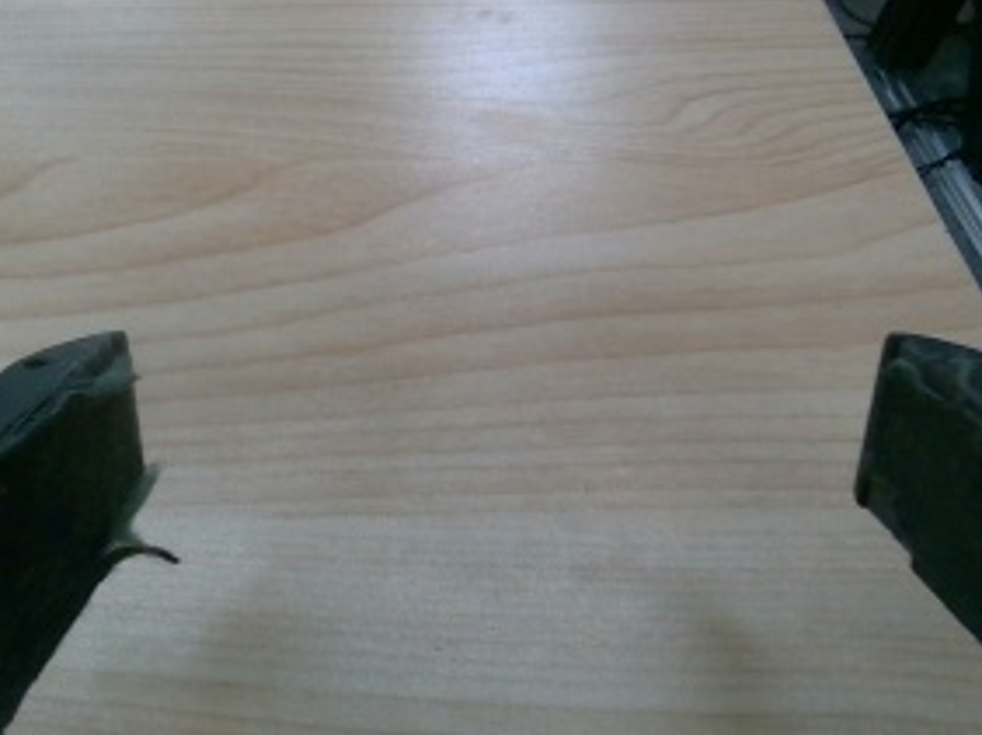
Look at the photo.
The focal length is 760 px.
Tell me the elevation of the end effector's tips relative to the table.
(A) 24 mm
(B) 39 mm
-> (A)
